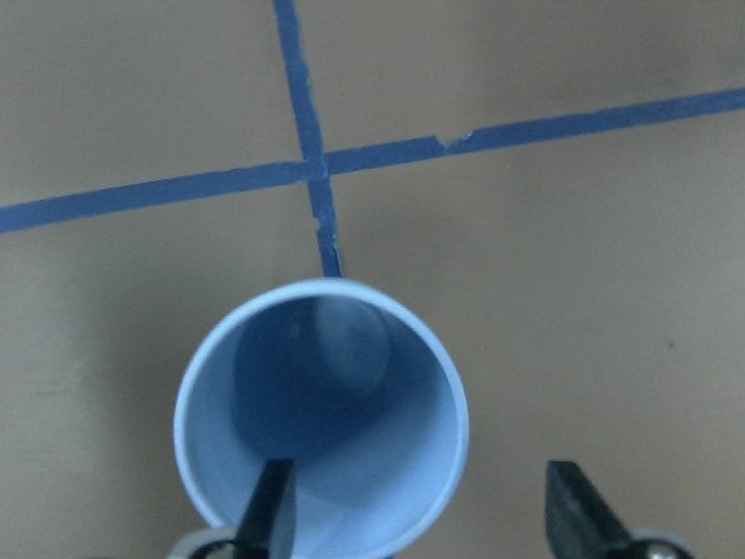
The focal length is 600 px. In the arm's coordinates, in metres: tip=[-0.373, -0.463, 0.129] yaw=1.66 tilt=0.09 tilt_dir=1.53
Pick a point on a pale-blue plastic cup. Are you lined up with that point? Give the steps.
Pale-blue plastic cup: at (323, 375)
Spot straight below the gripper: (375, 367)
Offset right in the image ≈ -0.023 m
Offset up in the image ≈ -0.003 m
Image right, in the arm's axes = (cos(yaw), sin(yaw)) = (cos(1.66), sin(1.66)) = (-0.089, 0.996)
Image up, in the arm's axes = (-sin(yaw), cos(yaw)) = (-0.996, -0.089)
Move = offset right × image right + offset up × image up = -0.023 × (-0.089, 0.996) + (-0.003) × (-0.996, -0.089) = (0.005, -0.023) m
New position = tip + move = (-0.373, -0.463) + (0.005, -0.023) = (-0.368, -0.486) m
Distance to move = √(0.005² + (-0.023)²) = 0.024 m
Lined up (within 0.02 m)? 0.024 ≥ 0.02, so no
